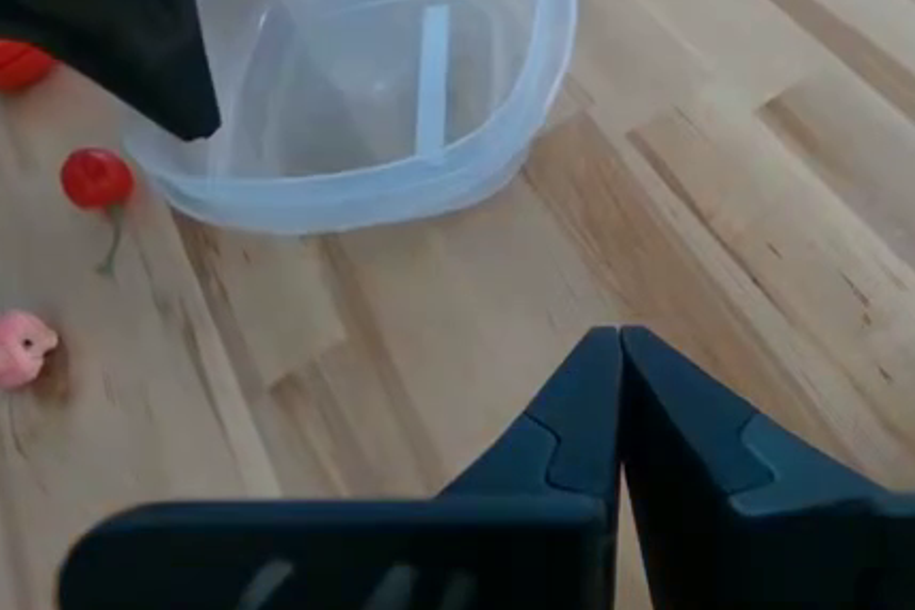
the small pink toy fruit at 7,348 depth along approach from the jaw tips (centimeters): 13.3
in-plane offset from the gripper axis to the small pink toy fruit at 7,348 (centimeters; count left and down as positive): 22.0, 7.4
